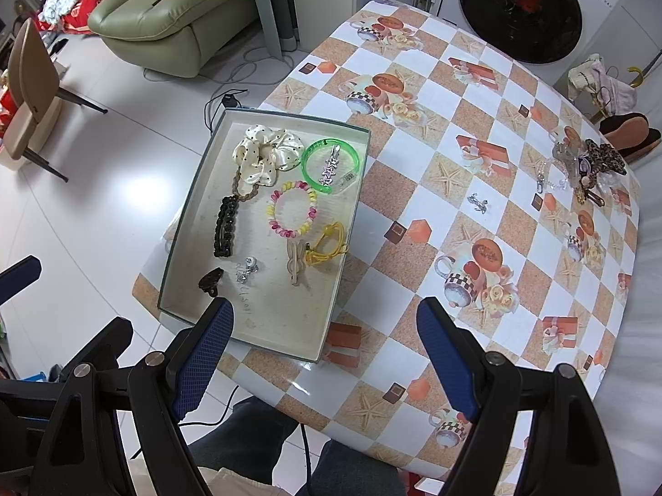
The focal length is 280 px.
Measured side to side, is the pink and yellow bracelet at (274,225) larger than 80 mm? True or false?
false
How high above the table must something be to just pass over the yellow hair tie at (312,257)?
approx. 39 mm
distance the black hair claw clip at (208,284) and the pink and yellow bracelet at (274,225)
approx. 111 mm
